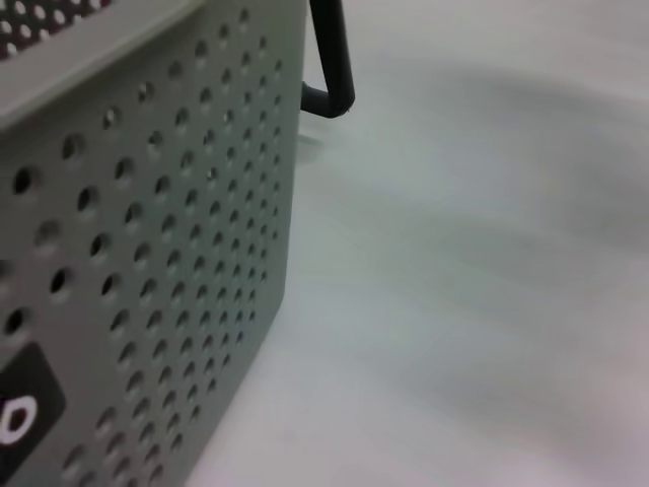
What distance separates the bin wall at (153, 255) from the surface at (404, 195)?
The distance is about 22 cm.
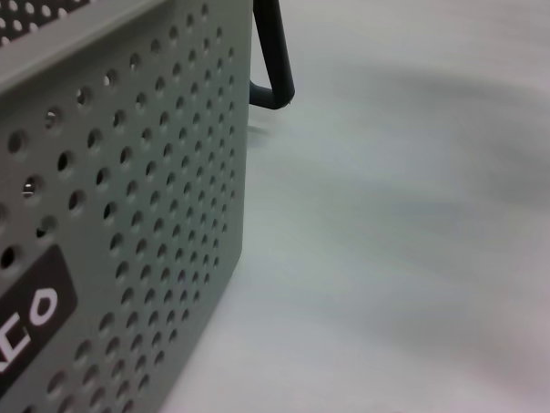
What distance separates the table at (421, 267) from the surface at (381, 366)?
The distance is about 7 cm.
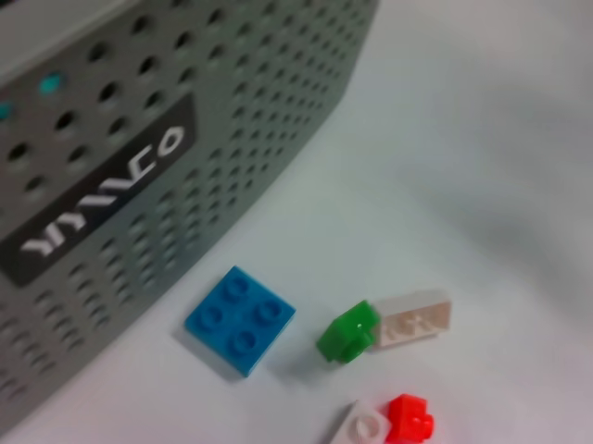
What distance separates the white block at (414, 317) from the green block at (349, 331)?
The distance is about 4 cm.
